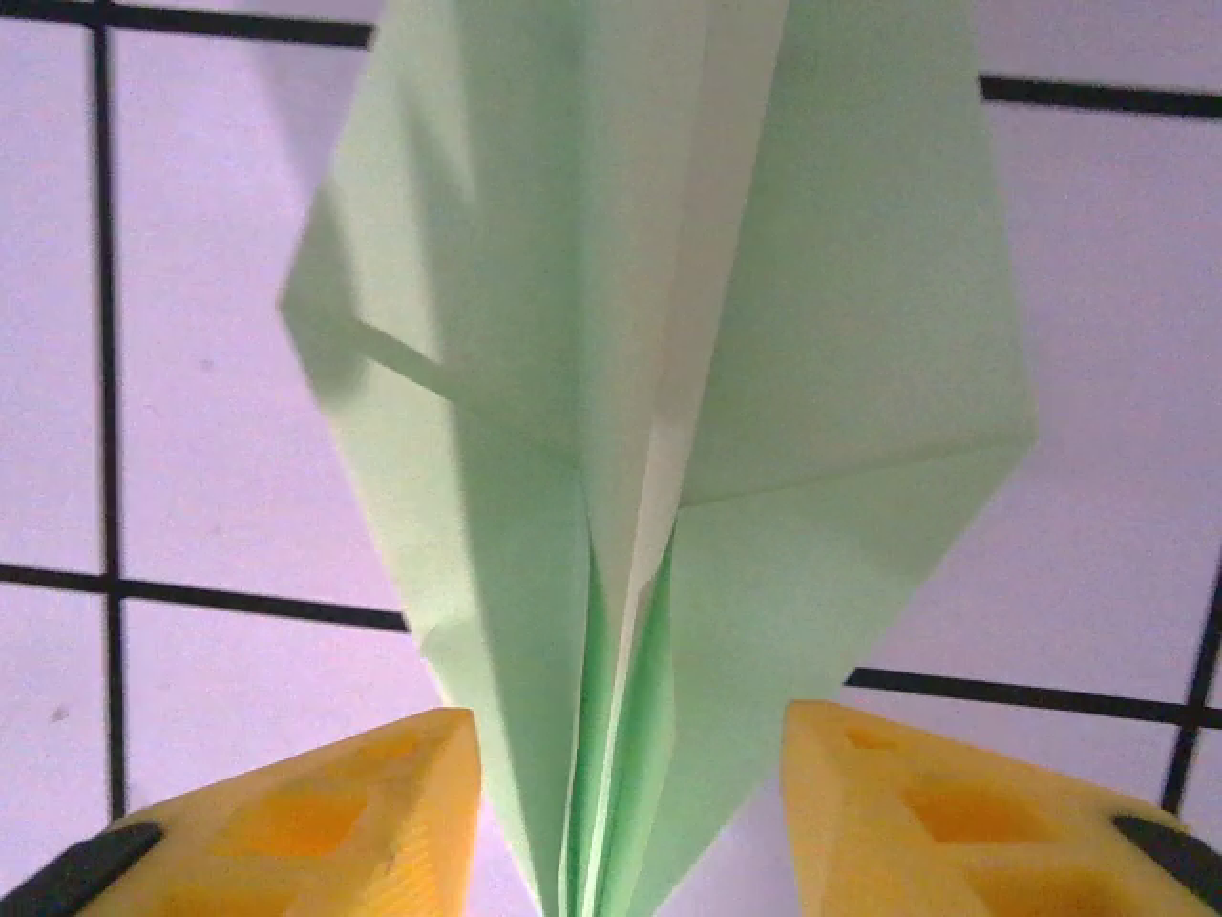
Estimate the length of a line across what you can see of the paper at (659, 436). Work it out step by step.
Physical size ~ 11.5 cm
Endpoints: (354, 485), (1024, 379)
Size in the image = sqrt((1024 - 354)**2 + (485 - 379)**2) = 678 px
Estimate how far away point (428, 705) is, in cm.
14.2
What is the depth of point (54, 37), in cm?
12.5
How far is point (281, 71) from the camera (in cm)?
12.4
